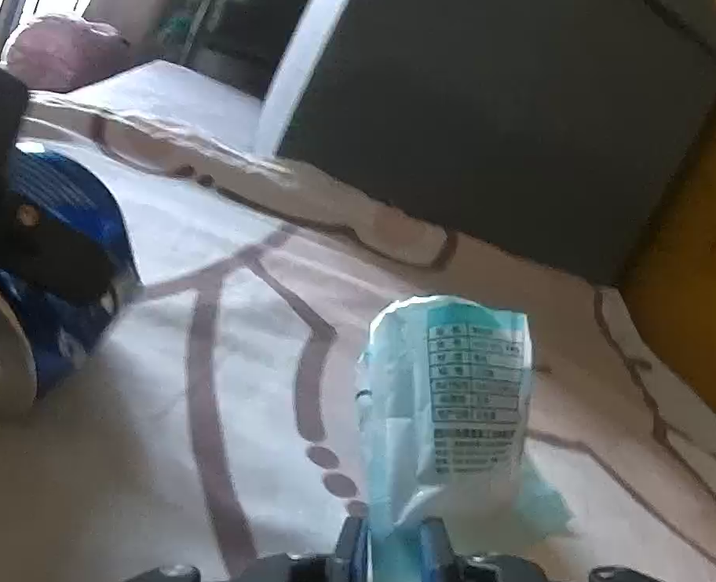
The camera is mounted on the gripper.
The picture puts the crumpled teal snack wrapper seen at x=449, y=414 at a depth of one hundred twenty-eight millimetres.
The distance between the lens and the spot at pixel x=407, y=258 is four hundred forty-three millimetres.
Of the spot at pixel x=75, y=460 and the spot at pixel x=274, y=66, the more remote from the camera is the spot at pixel x=274, y=66.
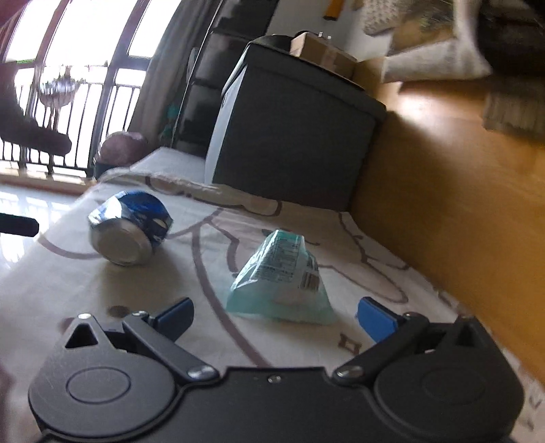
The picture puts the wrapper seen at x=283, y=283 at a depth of two hundred thirty-three millimetres.
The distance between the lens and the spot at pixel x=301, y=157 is five hundred forty-six millimetres.
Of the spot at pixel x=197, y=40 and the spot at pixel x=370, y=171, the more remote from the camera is the spot at pixel x=197, y=40.
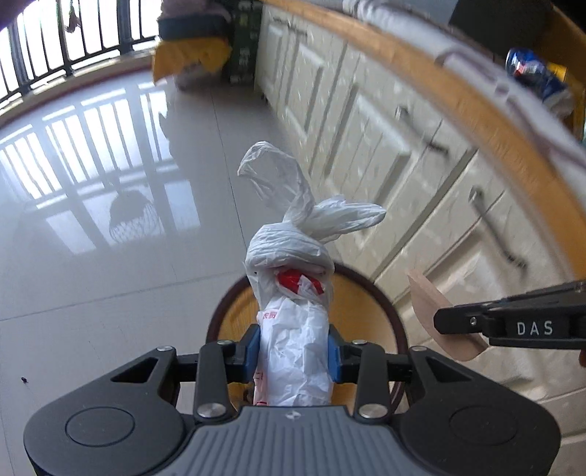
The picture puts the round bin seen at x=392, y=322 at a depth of three hundred thirty millimetres.
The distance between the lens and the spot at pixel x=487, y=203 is two hundred thirty-nine millimetres.
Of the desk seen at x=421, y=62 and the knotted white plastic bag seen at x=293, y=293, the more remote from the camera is the desk.
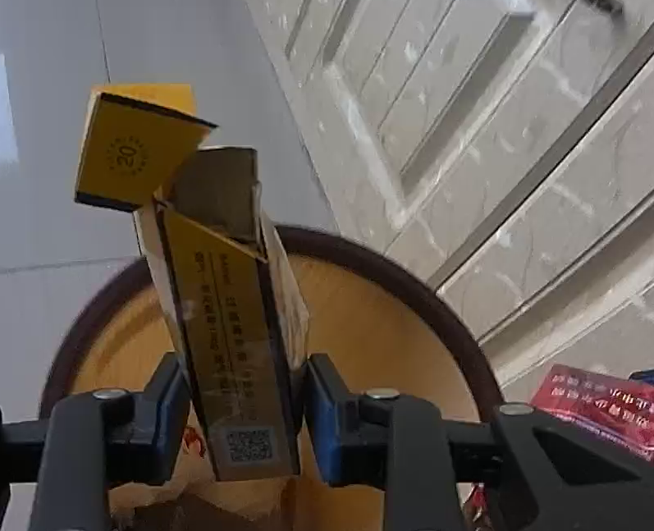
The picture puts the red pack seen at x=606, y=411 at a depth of one hundred ninety-eight millimetres.
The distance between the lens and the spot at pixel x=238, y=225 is one hundred eighteen millimetres.
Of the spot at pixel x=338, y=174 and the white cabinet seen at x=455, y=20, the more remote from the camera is the spot at pixel x=338, y=174.
